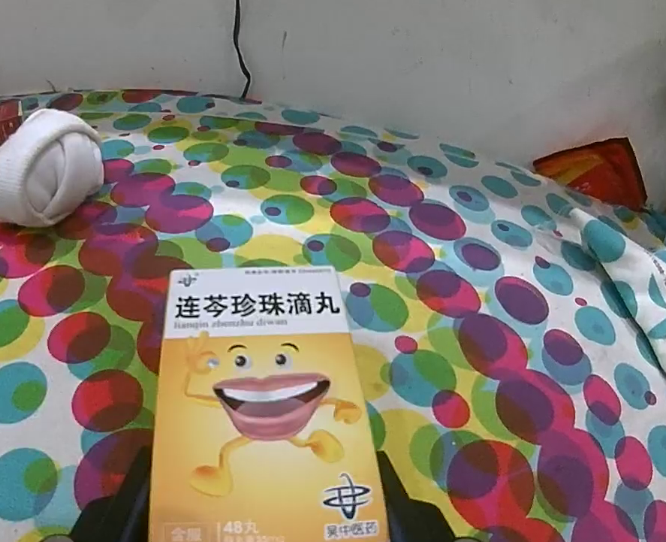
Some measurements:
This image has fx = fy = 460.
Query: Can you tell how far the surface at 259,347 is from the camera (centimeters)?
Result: 11.7 centimeters
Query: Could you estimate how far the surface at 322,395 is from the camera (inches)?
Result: 4.3 inches
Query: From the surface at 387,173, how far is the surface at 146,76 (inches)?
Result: 7.6 inches
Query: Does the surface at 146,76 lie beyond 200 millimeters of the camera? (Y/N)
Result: Y
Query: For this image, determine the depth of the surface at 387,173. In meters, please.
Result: 0.260 meters
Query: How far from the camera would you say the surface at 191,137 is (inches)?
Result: 10.2 inches
